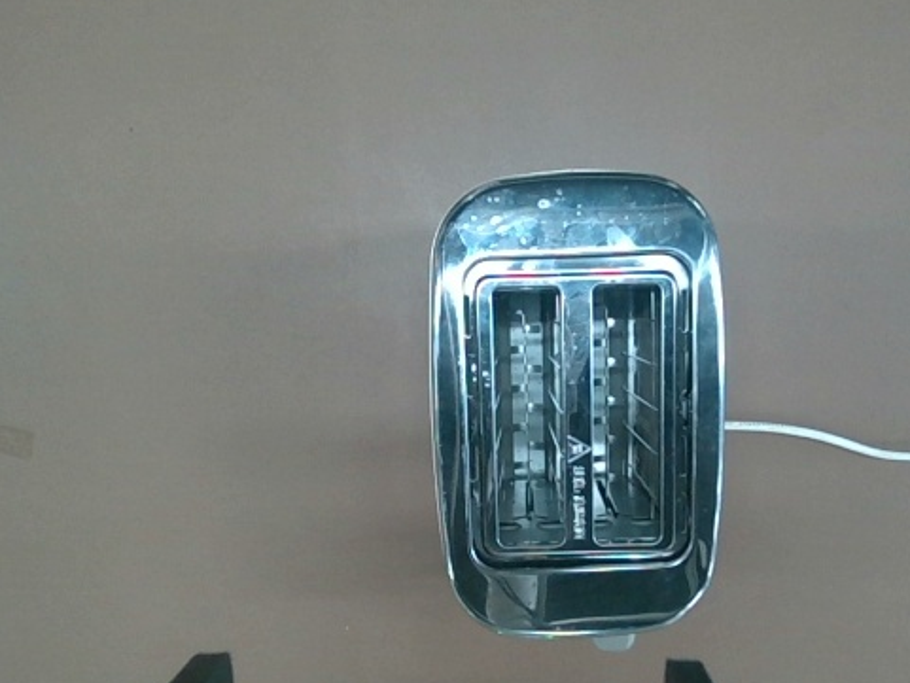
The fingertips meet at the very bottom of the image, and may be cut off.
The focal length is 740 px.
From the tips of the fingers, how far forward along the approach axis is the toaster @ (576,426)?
0.229 m.
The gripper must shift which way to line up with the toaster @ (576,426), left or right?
Right.
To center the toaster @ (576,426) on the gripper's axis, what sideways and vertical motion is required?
Right 0.051 m; up 0.024 m.
